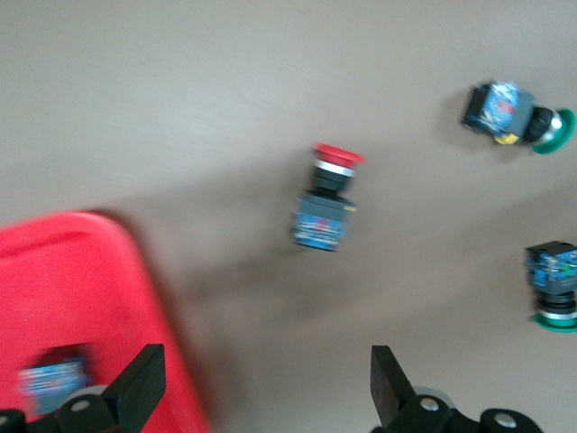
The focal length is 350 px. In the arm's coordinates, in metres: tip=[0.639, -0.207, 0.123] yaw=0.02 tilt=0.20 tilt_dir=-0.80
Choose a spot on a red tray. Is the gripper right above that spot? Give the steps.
Red tray: pixel (77, 286)
Going straight down, the gripper lands at: (257, 258)
Error right in the picture ≈ -0.142 m
Error up in the picture ≈ -0.011 m
Picture right, in the arm's axes = (cos(yaw), sin(yaw)) = (cos(0.02), sin(0.02)) = (1.000, 0.020)
Picture up, in the arm's axes = (-sin(yaw), cos(yaw)) = (-0.020, 1.000)
Move = error right * picture right + error up * picture up = -0.142 * (1.000, 0.020) + (-0.011) * (-0.020, 1.000) = (-0.142, -0.014) m
New position = tip + move = (0.639, -0.207) + (-0.142, -0.014) = (0.497, -0.221) m
Length of the move = sqrt((-0.142)^2 + (-0.014)^2) = 0.143 m
Lined up (within 0.02 m)? 0.143 >= 0.02, so no
